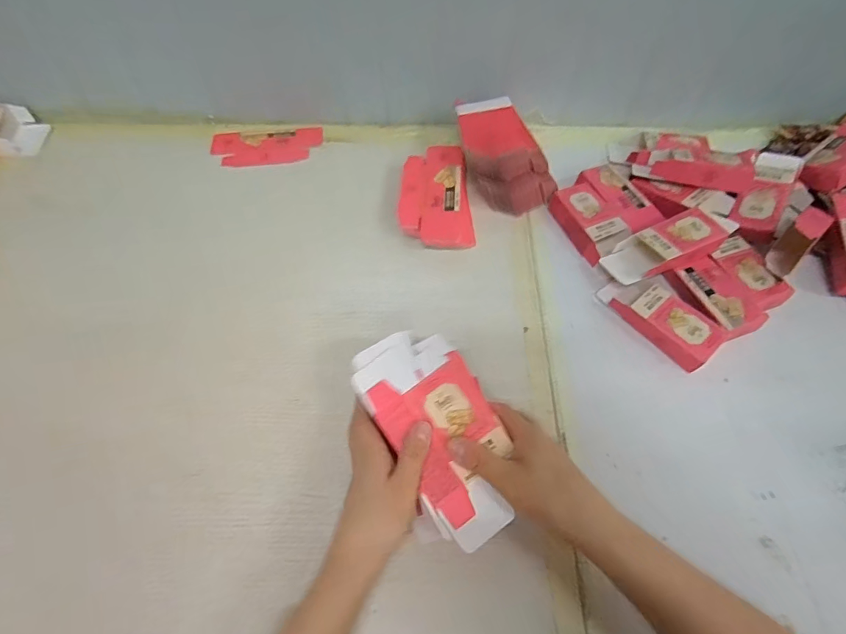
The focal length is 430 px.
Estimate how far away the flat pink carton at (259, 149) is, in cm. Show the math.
Edge pixels: (209, 151), (322, 143)
True size ≈ 17.1 cm
Size in the image = √((322 - 209)² + (151 - 143)²) = 113 px
Depth = focal length · true size / size in the image = 430 · 17.1 / 113 = 65.1 cm
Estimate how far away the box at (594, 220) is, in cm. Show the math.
Edge pixels: (559, 189), (612, 250)
True size ≈ 10.3 cm
Size in the image = √((612 - 559)² + (250 - 189)²) = 81 px
Depth = focal length · true size / size in the image = 430 · 10.3 / 81 = 54.7 cm
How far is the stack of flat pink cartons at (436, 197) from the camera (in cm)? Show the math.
Edge pixels: (436, 145), (436, 248)
True size ≈ 13.6 cm
Size in the image = 248 - 145 = 103 px
Depth = focal length · true size / size in the image = 430 · 13.6 / 103 = 56.8 cm
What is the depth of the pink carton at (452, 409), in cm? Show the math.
Edge pixels: (385, 337), (499, 531)
True size ≈ 18.7 cm
Size in the image = √((499 - 385)² + (531 - 337)²) = 225 px
Depth = focal length · true size / size in the image = 430 · 18.7 / 225 = 35.7 cm
